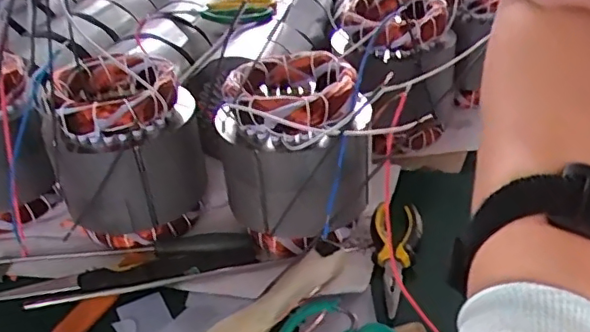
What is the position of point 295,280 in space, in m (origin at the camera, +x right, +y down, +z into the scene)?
(0.000, 0.105, 0.531)

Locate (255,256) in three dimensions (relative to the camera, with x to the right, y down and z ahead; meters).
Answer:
(-0.041, 0.094, 0.604)

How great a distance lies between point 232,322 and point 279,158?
0.149 metres

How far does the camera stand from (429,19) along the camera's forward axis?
0.675 m

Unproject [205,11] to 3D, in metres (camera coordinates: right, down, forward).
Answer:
(-0.125, -0.216, 0.812)

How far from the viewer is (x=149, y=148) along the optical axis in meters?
0.562

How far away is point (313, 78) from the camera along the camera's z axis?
0.610 m

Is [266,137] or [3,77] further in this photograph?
[3,77]

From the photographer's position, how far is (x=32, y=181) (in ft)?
2.168

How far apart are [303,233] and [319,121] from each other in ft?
0.393

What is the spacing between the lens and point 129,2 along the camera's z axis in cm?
99.0

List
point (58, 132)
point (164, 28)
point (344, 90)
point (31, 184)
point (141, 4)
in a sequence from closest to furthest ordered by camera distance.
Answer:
point (344, 90) → point (58, 132) → point (31, 184) → point (164, 28) → point (141, 4)

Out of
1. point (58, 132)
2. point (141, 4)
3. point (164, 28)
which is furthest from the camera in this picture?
point (141, 4)

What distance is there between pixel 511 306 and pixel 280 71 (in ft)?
1.480

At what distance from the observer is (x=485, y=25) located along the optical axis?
77.7 centimetres

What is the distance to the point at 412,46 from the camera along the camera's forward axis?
687 mm

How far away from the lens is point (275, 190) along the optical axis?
0.552 metres

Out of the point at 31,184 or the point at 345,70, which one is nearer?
the point at 345,70

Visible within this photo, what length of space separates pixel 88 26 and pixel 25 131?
288mm

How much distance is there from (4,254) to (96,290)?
0.139m

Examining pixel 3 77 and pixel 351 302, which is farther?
pixel 3 77

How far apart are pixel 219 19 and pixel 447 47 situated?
1.109 ft

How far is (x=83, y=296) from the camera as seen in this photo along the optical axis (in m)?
0.565
